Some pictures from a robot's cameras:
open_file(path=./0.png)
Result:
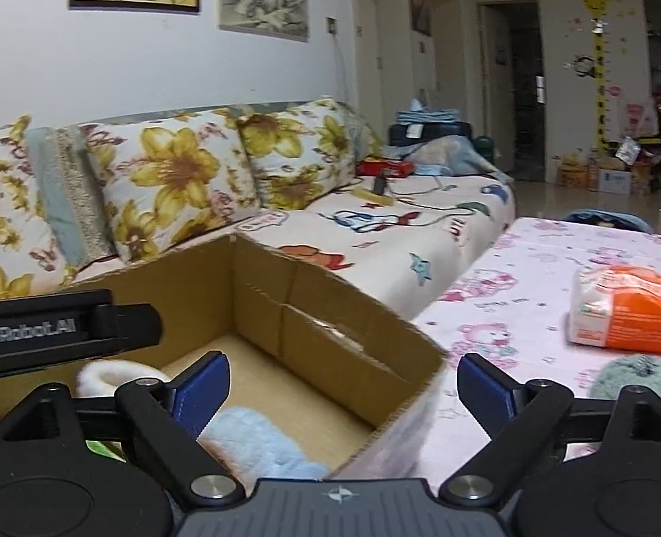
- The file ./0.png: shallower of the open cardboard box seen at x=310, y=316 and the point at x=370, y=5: The open cardboard box seen at x=310, y=316
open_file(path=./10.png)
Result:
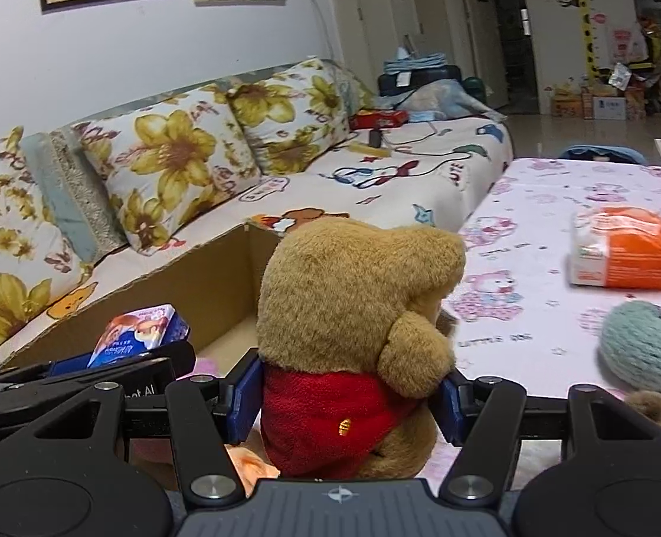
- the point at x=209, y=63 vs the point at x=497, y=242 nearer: The point at x=497, y=242
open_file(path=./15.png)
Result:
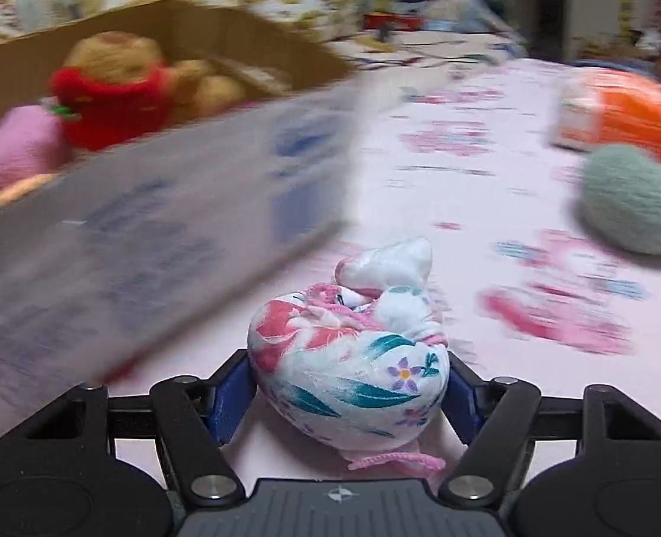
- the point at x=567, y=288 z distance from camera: 175 millimeters
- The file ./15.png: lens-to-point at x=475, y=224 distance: 221 millimeters
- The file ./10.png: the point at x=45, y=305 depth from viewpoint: 774 millimeters
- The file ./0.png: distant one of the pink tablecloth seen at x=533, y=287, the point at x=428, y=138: The point at x=428, y=138
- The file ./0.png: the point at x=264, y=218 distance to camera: 1313 millimeters
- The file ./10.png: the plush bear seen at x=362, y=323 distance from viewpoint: 109 millimeters
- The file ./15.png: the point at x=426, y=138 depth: 330 millimeters
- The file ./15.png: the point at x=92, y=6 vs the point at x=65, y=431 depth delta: 652 millimeters
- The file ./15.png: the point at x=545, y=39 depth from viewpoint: 3822 millimeters
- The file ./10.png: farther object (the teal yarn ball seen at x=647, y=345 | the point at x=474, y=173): The point at x=474, y=173
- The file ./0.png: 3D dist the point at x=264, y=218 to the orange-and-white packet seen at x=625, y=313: 1084 millimeters
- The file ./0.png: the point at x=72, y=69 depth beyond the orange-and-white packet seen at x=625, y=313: 647 millimeters
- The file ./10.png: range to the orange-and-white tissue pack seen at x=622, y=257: 391 millimeters
